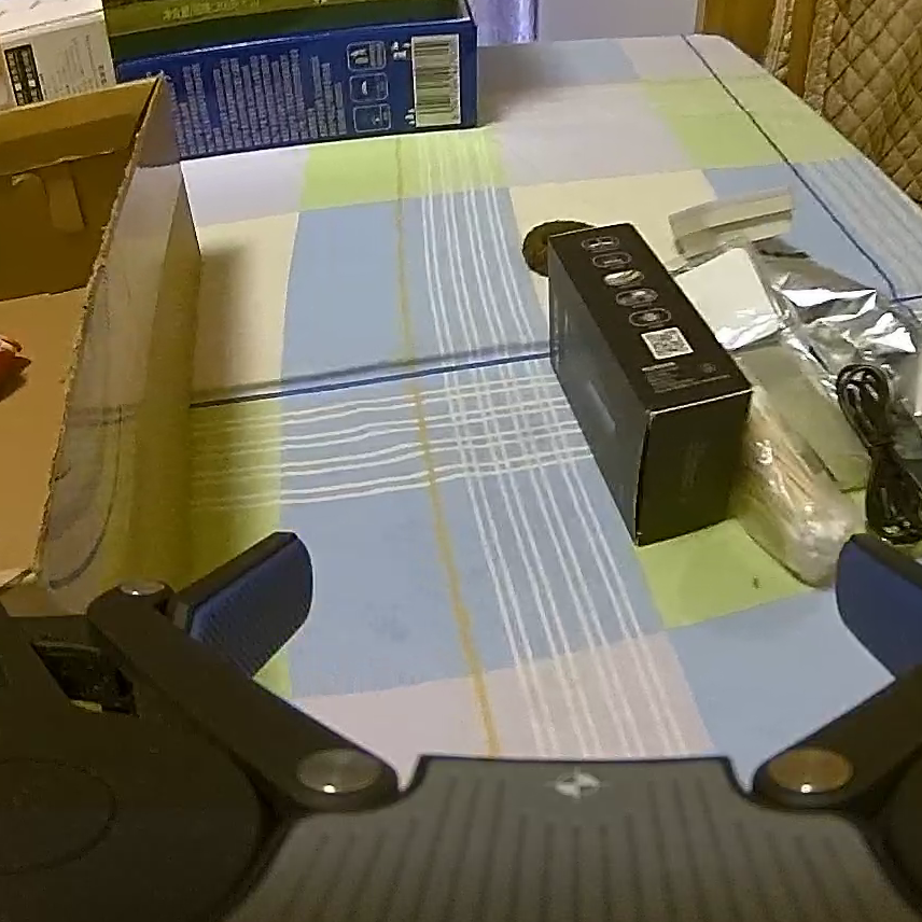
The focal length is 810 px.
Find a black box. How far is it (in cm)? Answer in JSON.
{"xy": [647, 380], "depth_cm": 29.8}
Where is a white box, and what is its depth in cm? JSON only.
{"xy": [728, 219], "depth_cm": 44.7}
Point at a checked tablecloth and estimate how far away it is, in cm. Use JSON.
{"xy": [405, 267], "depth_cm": 47.9}
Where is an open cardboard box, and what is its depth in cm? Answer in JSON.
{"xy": [93, 310], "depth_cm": 23.5}
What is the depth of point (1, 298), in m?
0.427
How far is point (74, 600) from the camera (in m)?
0.172
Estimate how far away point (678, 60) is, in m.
0.758
